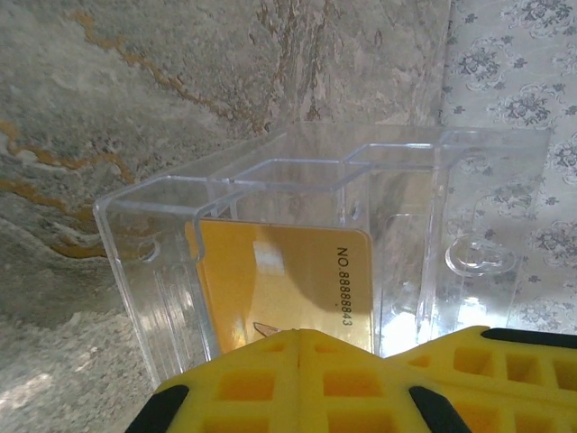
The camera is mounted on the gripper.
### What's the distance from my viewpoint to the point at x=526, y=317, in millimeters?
497 millimeters.

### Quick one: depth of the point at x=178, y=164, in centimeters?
11.0 centimeters.

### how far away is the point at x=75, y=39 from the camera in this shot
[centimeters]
8.0 centimeters.

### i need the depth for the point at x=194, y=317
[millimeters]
122 millimeters.

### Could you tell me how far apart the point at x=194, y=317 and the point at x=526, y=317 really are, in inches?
21.1 inches.

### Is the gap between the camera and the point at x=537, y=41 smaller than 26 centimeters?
No.

